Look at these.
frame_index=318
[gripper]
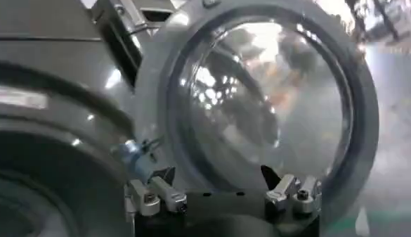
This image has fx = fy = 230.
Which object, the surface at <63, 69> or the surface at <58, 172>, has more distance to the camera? Given the surface at <63, 69> and the surface at <58, 172>, the farther one from the lens is the surface at <63, 69>.
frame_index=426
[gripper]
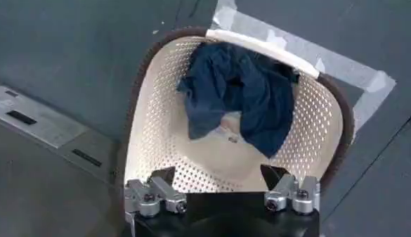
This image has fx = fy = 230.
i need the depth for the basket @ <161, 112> The basket @ <161, 112> is at a depth of 0.412 m.
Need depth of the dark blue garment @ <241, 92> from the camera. In camera coordinates, the dark blue garment @ <241, 92> has a depth of 0.427 m.
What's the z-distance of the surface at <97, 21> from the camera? The estimated depth of the surface at <97, 21> from the camera is 0.513 m.
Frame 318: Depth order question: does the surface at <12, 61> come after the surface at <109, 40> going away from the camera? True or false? False
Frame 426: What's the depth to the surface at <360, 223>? The surface at <360, 223> has a depth from the camera of 0.533 m.
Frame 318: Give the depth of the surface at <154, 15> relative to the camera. Along the camera's viewing axis, the surface at <154, 15> is 0.688 m out.
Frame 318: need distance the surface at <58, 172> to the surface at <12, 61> The surface at <58, 172> and the surface at <12, 61> are 0.177 m apart.
